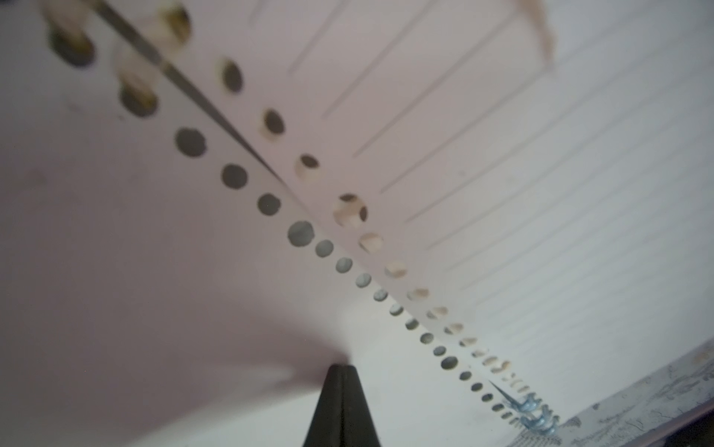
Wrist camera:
Is the spot at pixel [538, 199] more in the foreground than the spot at pixel [621, 257]?
(a) No (b) Yes
b
Between the spot at pixel [479, 322] and the spot at pixel [117, 253], which is further from where the shot was taken?
(a) the spot at pixel [479, 322] (b) the spot at pixel [117, 253]
a
Could you estimate how far the spot at pixel [415, 337] is from the camera?
(a) 48 millimeters (b) 25 millimeters (c) 92 millimeters (d) 178 millimeters
c
Is it the case that the spot at pixel [457, 57] is closer to the camera than the spot at pixel [542, 320]?
(a) Yes (b) No
a
What's the distance between the spot at pixel [621, 257] and the spot at pixel [117, 253]?
(a) 154 millimeters (b) 692 millimeters (c) 327 millimeters
a
